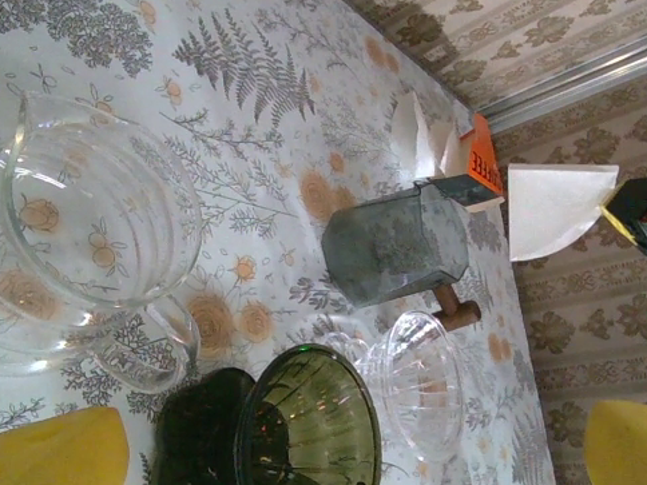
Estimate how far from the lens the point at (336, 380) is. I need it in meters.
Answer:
0.302 meters
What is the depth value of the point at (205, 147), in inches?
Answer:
14.7 inches
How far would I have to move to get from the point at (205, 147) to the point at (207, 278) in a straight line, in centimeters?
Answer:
9.6 centimeters
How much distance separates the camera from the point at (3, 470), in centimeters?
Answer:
7.1 centimeters
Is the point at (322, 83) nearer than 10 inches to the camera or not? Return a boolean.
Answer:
false
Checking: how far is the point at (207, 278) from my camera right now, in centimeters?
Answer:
34.4 centimeters
